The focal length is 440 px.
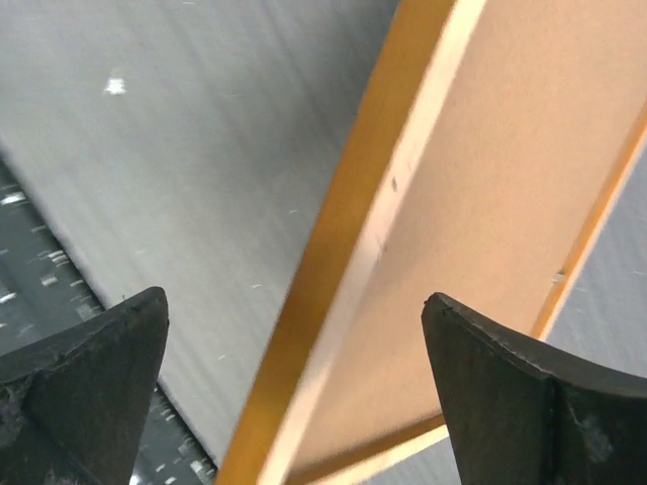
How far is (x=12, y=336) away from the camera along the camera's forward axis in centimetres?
34.7

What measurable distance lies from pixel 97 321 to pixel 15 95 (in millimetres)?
296

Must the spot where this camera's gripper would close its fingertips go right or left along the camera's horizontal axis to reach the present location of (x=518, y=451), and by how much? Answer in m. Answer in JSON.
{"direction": "right", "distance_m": 0.048}

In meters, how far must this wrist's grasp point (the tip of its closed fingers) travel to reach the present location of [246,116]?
0.230

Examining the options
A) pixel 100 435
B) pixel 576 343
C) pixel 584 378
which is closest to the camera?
pixel 584 378

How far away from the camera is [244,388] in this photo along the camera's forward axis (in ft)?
1.282

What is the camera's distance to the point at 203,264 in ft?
1.184

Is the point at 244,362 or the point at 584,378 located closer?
the point at 584,378

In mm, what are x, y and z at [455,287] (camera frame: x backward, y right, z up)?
(-223, 66, -23)

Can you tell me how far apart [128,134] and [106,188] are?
0.150 ft

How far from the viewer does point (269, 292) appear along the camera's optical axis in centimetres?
37.4

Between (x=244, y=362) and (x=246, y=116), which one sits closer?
(x=246, y=116)

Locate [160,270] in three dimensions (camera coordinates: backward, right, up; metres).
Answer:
(-0.357, -0.136, -0.023)

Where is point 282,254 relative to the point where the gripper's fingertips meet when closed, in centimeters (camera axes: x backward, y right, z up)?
(-21.9, -2.5, 1.0)

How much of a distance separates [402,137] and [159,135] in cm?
26.3

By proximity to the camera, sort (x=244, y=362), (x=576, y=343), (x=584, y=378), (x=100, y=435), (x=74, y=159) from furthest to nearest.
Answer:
1. (x=576, y=343)
2. (x=244, y=362)
3. (x=74, y=159)
4. (x=100, y=435)
5. (x=584, y=378)

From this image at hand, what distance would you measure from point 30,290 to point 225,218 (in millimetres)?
169

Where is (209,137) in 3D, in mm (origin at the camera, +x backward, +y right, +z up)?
(-340, -89, 82)

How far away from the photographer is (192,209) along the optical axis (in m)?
0.350

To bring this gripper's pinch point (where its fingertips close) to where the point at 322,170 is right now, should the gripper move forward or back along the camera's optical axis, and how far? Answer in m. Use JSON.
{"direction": "forward", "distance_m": 0.209}

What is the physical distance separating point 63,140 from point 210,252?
0.460 ft

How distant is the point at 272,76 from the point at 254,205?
0.333 ft

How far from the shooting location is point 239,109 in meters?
0.338

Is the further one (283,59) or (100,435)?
(283,59)

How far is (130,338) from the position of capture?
0.375 feet

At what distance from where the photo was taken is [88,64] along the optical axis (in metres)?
0.316

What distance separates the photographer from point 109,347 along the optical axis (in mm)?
101
